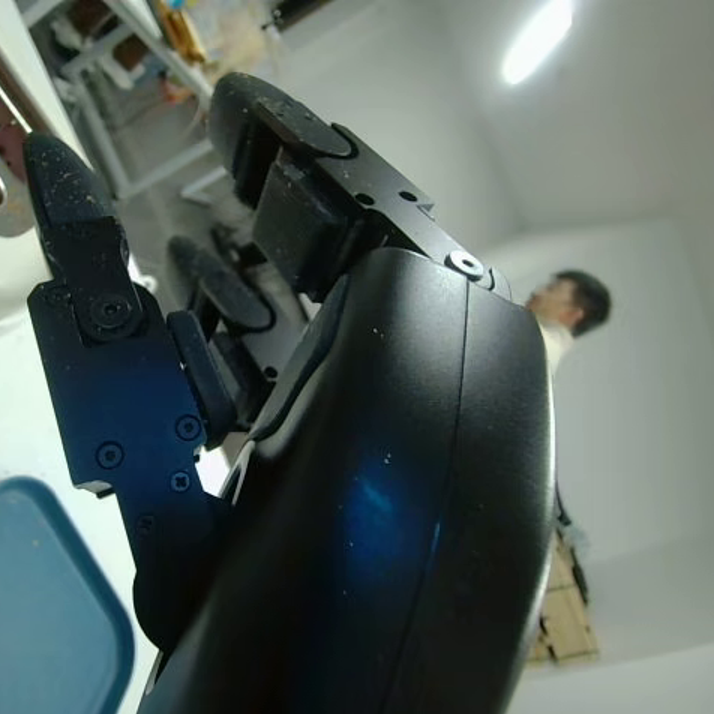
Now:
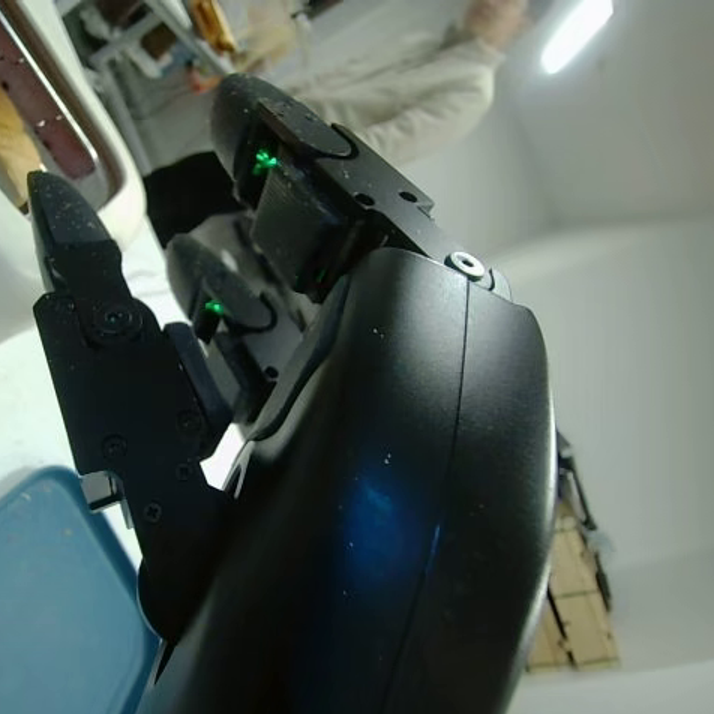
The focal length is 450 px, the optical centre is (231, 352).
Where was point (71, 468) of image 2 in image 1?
[43, 478]
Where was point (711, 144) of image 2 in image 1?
[669, 148]
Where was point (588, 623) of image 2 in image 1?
[567, 617]
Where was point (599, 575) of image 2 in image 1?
[575, 569]
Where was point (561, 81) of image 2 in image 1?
[525, 90]
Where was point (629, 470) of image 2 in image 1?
[600, 465]
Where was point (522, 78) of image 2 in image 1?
[488, 88]
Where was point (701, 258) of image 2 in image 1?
[661, 258]
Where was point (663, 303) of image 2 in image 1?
[627, 303]
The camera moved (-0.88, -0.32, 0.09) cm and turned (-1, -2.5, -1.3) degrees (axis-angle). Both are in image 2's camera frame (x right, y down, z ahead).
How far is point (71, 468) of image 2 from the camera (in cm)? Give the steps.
Same point in image 1: (43, 478)
Lens distortion: small
Without the rotation = (43, 478) rotated by (1, 2.5, 1.3) degrees = (64, 464)
Disparity in x = 64 - 71 = -7 px, too small to triangulate
Depth ≈ 30.4 cm
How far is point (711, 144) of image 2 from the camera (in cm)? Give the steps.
Same point in image 1: (669, 148)
Lens distortion: too large to triangulate
Depth ≈ 233.6 cm
